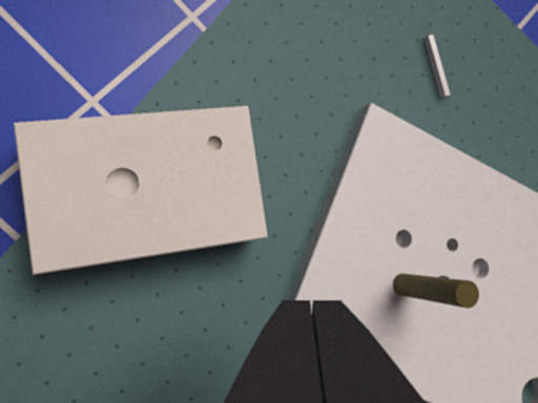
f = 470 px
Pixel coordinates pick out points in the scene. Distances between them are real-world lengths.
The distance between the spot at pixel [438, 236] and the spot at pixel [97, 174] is 15 cm.
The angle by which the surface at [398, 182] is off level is 0°.
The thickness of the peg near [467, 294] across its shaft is 1 cm.
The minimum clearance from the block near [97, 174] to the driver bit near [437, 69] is 10 cm.
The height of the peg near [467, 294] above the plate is 4 cm.
